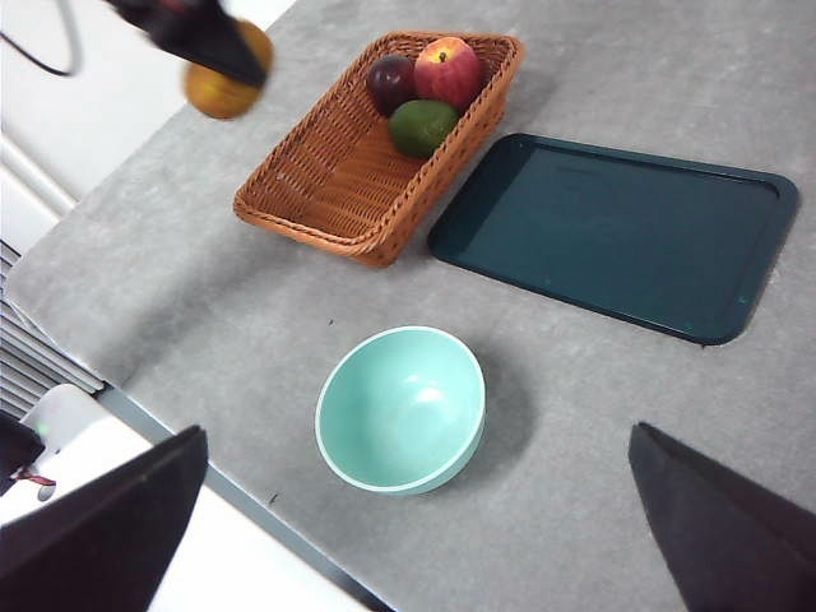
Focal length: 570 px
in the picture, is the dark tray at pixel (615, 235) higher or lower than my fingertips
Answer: The dark tray at pixel (615, 235) is higher in the picture.
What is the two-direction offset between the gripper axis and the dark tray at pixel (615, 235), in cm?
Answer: Go 16.1 centimeters right and 4.6 centimeters down.
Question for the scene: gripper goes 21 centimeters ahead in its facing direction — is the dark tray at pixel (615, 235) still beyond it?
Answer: yes
